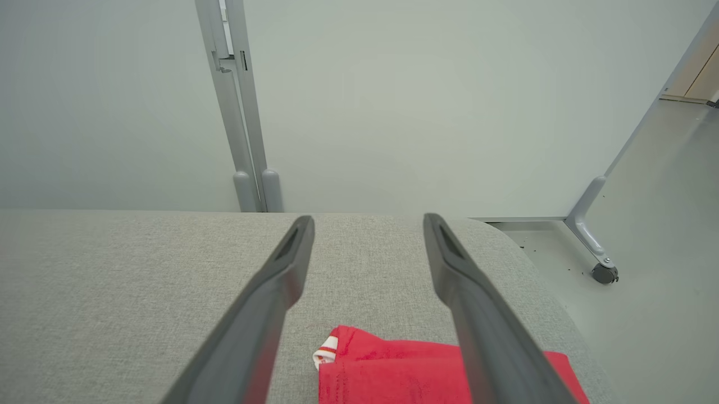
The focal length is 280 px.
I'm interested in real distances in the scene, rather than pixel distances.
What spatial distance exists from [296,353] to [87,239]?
0.930 feet

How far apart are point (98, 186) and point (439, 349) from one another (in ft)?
2.435

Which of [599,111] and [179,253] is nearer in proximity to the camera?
[179,253]

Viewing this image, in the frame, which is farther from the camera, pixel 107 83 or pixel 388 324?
pixel 107 83

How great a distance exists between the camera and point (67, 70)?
45.0cm

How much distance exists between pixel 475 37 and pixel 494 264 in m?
0.368

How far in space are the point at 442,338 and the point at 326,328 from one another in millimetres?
109

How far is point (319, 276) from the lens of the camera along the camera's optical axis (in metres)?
0.295

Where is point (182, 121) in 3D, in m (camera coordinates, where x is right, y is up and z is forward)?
(-0.335, 0.153, 0.518)

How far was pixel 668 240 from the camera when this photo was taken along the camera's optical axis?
0.947 metres

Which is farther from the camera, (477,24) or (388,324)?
(477,24)

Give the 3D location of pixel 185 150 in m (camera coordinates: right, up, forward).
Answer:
(-0.350, 0.104, 0.552)

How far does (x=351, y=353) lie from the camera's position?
0.210 metres

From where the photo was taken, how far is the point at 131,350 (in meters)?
0.216

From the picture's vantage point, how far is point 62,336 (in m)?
0.217

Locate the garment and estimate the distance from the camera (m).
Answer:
(393, 365), 0.202 m

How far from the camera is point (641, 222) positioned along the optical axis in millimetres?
982

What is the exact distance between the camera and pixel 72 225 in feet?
1.058

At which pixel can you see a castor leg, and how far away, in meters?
(603, 272), 0.850 meters
